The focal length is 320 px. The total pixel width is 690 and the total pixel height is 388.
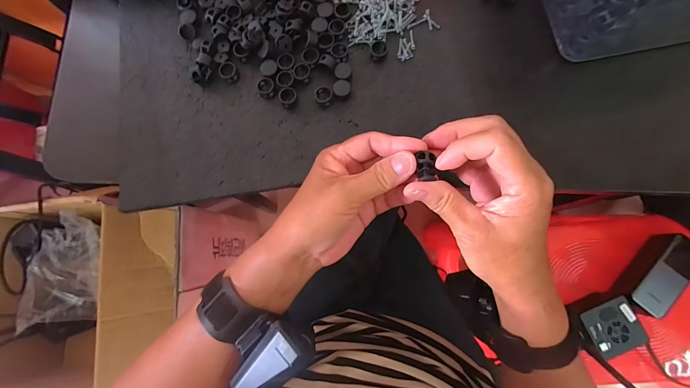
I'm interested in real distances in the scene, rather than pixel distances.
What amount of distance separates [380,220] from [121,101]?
0.332m

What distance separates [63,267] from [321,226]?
533 mm

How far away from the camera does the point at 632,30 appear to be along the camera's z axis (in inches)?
10.52

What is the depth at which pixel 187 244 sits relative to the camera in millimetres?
639

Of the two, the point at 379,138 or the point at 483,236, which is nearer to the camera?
the point at 483,236

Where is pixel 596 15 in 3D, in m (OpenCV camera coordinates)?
(0.198, -0.141, 0.258)

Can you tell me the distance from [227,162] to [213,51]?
0.371ft

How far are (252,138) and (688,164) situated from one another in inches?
15.53

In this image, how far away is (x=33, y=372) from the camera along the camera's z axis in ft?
1.768

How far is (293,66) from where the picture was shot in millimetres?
311

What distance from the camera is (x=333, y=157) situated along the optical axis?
252mm

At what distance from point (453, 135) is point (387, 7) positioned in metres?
0.173

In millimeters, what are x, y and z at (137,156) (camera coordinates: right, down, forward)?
(-198, -36, 304)

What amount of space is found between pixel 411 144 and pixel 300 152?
115 millimetres

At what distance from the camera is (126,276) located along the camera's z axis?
47.6cm

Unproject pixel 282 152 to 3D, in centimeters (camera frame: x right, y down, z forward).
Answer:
(-5.9, -3.9, 30.3)

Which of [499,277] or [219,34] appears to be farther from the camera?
[219,34]

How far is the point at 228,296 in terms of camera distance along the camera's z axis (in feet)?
0.774

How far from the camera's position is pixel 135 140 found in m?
0.309

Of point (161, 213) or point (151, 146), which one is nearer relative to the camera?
point (151, 146)

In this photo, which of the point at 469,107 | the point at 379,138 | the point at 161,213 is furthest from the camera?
the point at 161,213

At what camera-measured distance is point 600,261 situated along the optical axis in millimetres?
532

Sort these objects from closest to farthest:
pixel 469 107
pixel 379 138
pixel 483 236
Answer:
pixel 483 236
pixel 379 138
pixel 469 107
